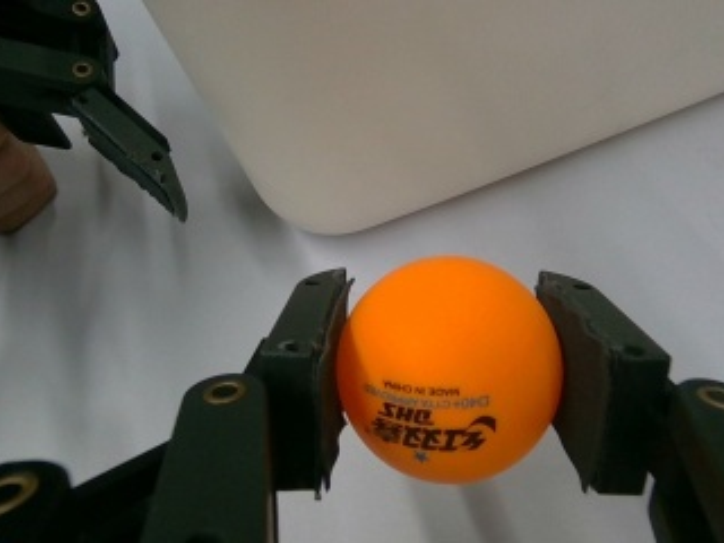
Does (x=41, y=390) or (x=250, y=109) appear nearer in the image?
(x=250, y=109)

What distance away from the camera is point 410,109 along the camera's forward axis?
0.468ft

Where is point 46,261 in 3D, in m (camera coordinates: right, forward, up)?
(-0.135, 0.219, 0.004)

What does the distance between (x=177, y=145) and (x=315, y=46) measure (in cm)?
14.8

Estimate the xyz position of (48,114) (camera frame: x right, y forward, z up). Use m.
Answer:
(-0.107, 0.174, 0.054)

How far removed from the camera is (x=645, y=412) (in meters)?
0.066

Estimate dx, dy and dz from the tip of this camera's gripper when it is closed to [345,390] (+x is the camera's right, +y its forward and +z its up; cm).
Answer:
(-1.8, -3.8, -1.1)

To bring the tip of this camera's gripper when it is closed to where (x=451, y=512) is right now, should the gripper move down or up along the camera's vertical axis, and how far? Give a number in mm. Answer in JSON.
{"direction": "down", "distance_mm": 62}

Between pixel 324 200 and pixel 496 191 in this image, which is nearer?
pixel 324 200

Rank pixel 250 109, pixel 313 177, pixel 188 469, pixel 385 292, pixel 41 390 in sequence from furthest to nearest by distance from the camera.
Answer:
pixel 41 390 > pixel 313 177 > pixel 250 109 > pixel 385 292 > pixel 188 469

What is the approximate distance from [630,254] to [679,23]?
7.5 cm

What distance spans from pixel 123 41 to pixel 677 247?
0.314 meters

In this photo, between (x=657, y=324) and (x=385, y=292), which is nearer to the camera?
(x=385, y=292)

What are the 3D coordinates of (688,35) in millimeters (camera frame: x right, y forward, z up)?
(106, 151, 77)

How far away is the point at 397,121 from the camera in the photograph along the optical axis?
14.4 centimetres

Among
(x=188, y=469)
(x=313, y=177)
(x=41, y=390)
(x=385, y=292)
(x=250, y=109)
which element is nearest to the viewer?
(x=188, y=469)

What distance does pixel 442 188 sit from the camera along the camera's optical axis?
0.583 feet

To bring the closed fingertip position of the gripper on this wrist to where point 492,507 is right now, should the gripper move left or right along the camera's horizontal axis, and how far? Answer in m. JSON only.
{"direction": "right", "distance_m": 0.021}

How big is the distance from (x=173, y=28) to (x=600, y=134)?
14.9cm

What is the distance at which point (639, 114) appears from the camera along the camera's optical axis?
17.7cm

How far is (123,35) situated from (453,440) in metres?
0.330

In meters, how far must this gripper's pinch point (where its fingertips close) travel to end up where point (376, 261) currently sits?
0.077

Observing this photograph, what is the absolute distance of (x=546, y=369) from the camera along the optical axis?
72 millimetres

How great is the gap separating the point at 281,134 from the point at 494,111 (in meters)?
0.066

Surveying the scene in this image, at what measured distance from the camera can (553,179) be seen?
192mm

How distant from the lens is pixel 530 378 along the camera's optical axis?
69 mm

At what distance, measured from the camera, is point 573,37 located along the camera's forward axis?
0.452ft
